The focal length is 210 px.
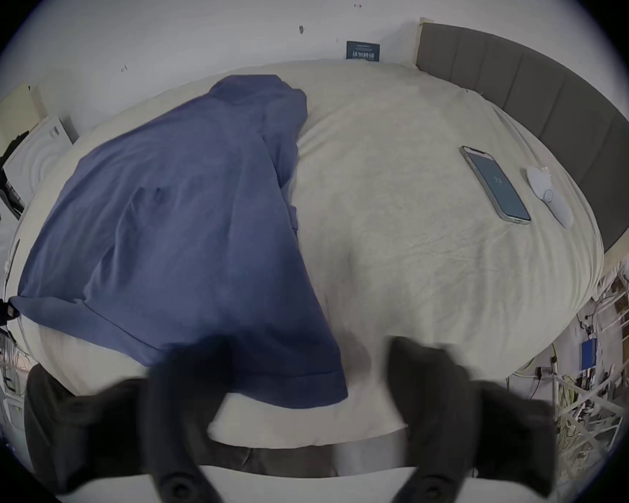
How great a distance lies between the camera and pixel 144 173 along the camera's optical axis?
23.4 cm

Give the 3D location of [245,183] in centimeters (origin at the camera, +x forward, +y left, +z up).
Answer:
(19.2, 7.0, 6.9)

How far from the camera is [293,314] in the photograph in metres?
0.16

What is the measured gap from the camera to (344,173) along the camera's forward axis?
7.70 inches

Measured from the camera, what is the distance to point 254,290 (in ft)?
0.57

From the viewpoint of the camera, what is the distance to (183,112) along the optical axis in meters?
0.31

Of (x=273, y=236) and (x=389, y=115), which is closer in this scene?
(x=273, y=236)

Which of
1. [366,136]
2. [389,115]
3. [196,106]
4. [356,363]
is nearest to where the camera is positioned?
[356,363]

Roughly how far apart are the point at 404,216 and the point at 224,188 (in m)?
0.18

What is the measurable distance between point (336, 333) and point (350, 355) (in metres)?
0.02

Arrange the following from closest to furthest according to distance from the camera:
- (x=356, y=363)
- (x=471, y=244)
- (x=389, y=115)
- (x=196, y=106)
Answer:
(x=356, y=363), (x=471, y=244), (x=389, y=115), (x=196, y=106)

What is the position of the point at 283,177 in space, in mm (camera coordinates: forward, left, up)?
(191, 30, 73)

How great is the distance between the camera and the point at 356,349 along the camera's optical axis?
11.7 centimetres

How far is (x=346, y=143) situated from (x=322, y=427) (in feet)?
0.89

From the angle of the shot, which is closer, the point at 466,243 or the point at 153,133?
the point at 466,243

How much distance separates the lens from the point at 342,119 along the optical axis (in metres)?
0.26

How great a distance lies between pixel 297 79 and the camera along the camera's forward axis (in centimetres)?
38.8

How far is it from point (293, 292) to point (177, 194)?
219 mm

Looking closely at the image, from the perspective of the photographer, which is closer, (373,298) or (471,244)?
(373,298)

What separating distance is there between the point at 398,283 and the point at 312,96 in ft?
1.18

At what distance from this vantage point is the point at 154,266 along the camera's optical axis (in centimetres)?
18.5

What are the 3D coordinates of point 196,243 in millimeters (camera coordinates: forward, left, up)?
(199, 128, 8)

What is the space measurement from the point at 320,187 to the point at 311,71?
53.8 cm
